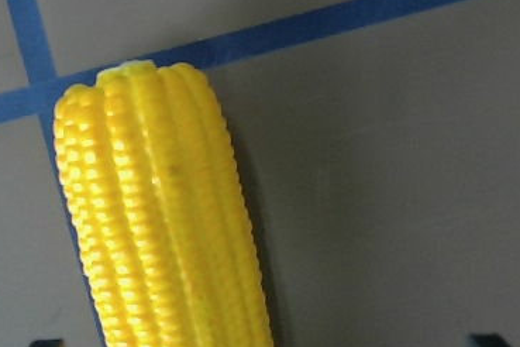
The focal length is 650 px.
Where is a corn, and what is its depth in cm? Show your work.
Location: (147, 168)
Opposite edges: (90, 286), (255, 246)
Size in the image = sqrt((255 - 90)^2 + (286 - 246)^2) = 170 px
Real size: about 4.9 cm
Distance = focal length * real size / size in the image = 650 * 4.9 / 170 = 18.7 cm
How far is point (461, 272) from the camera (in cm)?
22.2
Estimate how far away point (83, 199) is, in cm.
18.4
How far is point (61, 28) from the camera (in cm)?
21.7
